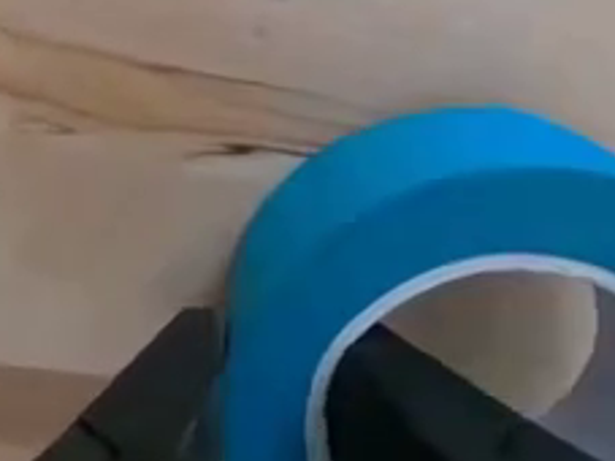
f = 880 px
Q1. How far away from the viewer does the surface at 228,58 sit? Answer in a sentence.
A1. In this image, the depth of the surface at 228,58 is roughly 10.8 centimetres.

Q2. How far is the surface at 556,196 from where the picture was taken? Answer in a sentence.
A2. The surface at 556,196 sits 9.7 centimetres from the camera.

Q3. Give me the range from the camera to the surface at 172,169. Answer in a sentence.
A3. The distance from the camera to the surface at 172,169 is 11.2 centimetres.

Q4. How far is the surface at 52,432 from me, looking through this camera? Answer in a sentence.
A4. The distance between the lens and the surface at 52,432 is 12.4 centimetres.

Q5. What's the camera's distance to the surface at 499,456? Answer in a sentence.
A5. The camera sees the surface at 499,456 at a depth of 7.1 centimetres.

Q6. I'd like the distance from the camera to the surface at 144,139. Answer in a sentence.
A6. The depth of the surface at 144,139 is 11.0 centimetres.

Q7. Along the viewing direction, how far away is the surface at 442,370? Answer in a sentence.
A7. The distance from the camera to the surface at 442,370 is 8.9 centimetres.

